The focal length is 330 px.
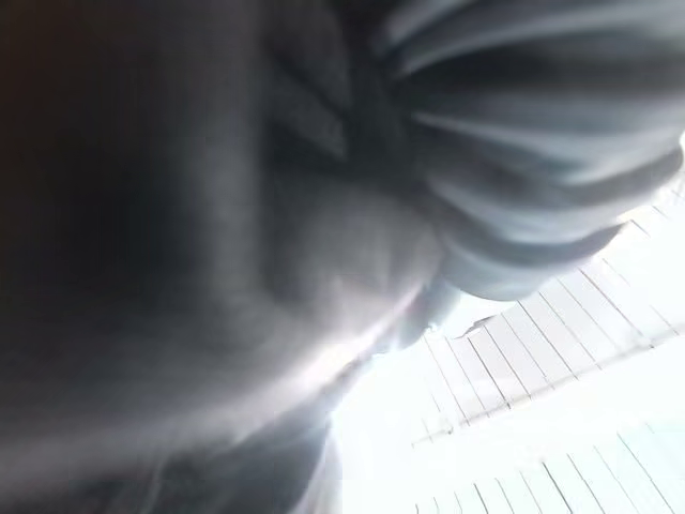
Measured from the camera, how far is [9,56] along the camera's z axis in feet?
0.223

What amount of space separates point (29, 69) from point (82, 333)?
62 millimetres

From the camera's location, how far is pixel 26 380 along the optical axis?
8.1 cm

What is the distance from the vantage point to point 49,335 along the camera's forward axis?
0.273 ft

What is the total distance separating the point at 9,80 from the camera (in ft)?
0.226

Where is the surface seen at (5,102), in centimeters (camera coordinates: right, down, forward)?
(-7.2, -3.6, 6.9)

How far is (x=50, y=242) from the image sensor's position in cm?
8.1

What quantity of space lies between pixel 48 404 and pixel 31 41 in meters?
0.085

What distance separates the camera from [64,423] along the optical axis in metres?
0.089

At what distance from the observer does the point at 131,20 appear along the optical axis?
83mm

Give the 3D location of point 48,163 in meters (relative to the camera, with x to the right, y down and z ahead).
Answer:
(-0.069, -0.026, 0.077)

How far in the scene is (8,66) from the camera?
0.068 metres

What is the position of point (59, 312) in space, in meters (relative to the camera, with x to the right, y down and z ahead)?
(-0.073, 0.009, 0.084)

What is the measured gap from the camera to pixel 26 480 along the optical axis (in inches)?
3.30

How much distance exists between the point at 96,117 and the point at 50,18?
2.0cm
